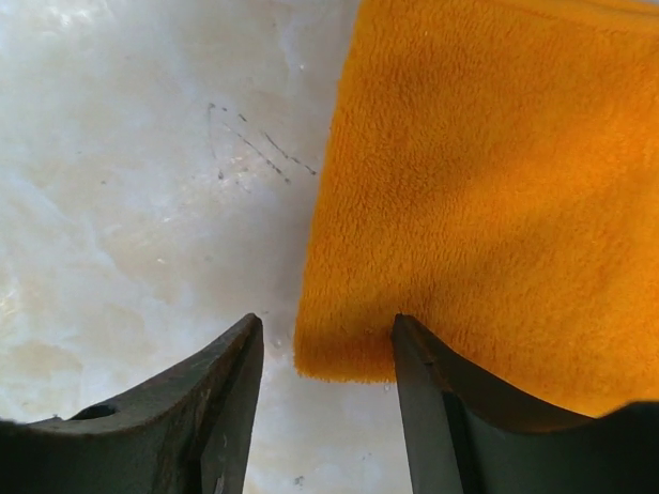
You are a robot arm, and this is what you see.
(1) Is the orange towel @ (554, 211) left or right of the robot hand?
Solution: right
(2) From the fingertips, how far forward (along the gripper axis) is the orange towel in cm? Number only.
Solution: 2.2
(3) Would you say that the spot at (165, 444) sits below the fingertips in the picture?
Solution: yes
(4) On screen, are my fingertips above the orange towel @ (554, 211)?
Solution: no
